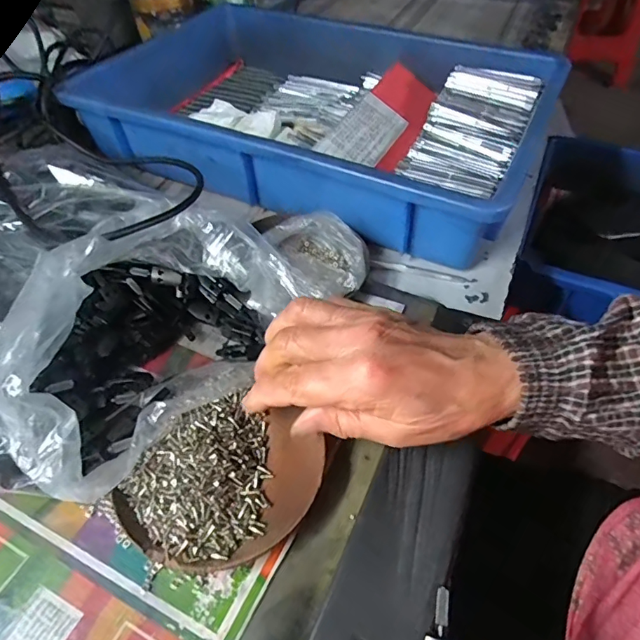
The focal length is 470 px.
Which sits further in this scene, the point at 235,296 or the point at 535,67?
the point at 535,67

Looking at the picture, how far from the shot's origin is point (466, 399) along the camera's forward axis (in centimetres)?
23.4

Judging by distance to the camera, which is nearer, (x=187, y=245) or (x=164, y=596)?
(x=164, y=596)

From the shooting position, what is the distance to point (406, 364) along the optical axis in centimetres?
22.9

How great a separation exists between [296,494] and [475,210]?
0.703 ft

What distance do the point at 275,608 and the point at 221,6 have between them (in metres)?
0.65

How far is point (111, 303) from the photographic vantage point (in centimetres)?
33.5

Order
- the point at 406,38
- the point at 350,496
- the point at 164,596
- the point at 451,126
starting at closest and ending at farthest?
the point at 164,596, the point at 350,496, the point at 451,126, the point at 406,38

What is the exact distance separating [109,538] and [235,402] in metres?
0.10

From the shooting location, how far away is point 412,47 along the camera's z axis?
0.53 metres

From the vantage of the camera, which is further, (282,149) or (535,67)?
(535,67)

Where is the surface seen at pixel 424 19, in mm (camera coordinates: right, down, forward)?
(191, -548, 846)

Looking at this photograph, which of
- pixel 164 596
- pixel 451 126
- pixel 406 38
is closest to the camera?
pixel 164 596

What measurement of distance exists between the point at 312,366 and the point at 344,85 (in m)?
0.47

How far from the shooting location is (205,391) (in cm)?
29.5

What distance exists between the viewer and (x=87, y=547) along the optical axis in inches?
10.09

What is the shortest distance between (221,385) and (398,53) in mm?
456

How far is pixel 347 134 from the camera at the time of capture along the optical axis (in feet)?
1.48

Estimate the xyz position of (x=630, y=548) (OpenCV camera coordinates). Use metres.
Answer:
(0.234, 0.172, 0.354)

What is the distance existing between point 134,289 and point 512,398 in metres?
0.26

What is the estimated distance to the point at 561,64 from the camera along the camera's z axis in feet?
1.55

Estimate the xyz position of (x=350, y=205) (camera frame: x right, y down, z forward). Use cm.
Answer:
(2.5, -9.2, 37.9)

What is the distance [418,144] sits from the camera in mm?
463
